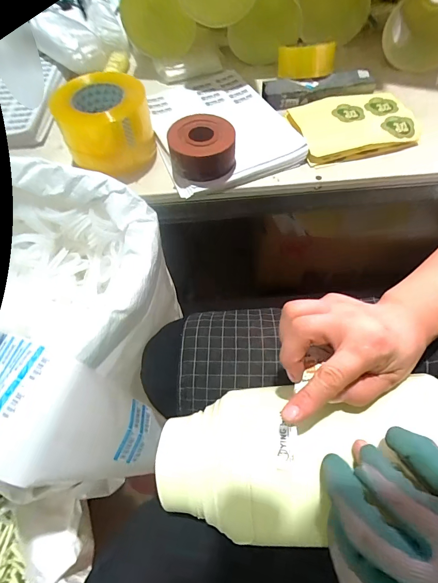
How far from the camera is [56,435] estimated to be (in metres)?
0.297

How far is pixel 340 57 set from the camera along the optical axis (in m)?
0.704

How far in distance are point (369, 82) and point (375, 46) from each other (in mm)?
220

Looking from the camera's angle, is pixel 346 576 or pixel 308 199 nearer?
pixel 346 576

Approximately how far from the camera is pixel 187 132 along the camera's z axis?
0.476m

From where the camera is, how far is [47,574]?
0.448m

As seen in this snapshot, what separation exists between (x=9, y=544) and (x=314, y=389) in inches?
30.21

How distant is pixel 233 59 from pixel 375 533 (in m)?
0.810

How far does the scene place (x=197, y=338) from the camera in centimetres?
37.2

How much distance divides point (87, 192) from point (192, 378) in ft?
0.900

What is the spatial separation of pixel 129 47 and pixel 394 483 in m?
0.872

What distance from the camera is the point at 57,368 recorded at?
305 millimetres

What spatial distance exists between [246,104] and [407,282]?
44.5 centimetres

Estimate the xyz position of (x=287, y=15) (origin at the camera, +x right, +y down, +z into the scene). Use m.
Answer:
(0.136, -0.548, 0.644)

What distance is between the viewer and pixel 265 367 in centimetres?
35.7

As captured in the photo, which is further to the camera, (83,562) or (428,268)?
(83,562)

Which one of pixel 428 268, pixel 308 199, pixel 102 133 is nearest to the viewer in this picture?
pixel 428 268

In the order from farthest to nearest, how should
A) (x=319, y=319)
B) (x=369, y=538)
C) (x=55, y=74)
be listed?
(x=55, y=74) > (x=319, y=319) > (x=369, y=538)

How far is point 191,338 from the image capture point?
1.219 feet

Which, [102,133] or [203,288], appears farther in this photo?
[203,288]

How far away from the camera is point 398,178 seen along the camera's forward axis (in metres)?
0.505

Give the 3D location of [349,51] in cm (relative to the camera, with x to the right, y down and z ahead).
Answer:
(28.1, -51.5, 69.7)

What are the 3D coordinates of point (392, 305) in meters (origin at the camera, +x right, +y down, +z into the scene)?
(0.158, 0.012, 0.296)
